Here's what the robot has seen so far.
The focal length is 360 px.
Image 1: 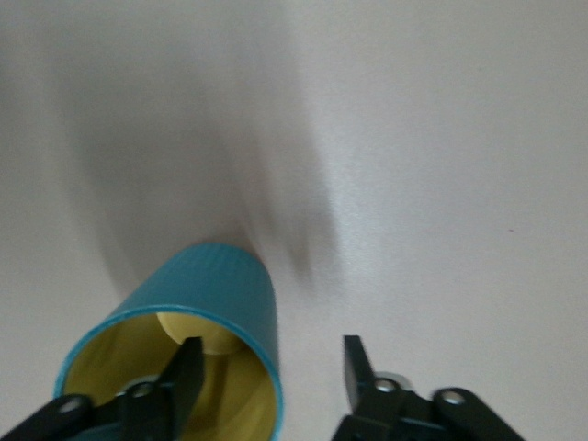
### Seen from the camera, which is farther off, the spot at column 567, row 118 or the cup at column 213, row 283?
That's the spot at column 567, row 118.

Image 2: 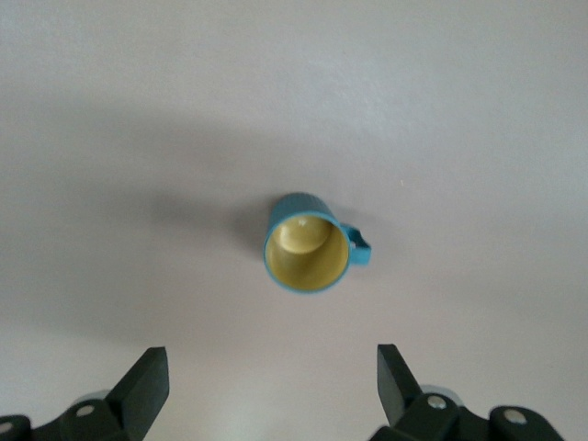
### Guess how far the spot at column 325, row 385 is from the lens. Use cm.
47.9 centimeters, roughly.

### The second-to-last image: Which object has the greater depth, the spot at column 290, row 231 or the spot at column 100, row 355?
It would be the spot at column 290, row 231.

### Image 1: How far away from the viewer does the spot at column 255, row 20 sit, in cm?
Approximately 18.3 centimeters.

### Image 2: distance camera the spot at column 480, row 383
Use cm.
48.8 centimeters from the camera.

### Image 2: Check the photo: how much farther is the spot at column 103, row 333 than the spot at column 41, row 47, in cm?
9.9 centimeters.

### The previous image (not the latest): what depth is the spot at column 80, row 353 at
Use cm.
12.6 centimeters.

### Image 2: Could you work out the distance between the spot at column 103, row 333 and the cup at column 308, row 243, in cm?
About 28.2 centimeters apart.

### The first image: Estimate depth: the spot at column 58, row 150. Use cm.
I'd estimate 19.1 centimeters.

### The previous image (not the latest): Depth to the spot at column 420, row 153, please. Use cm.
20.1 centimeters.

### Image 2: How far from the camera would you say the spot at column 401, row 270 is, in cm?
The depth is 43.1 centimeters.

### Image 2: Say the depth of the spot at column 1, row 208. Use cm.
Depth: 38.9 centimeters.

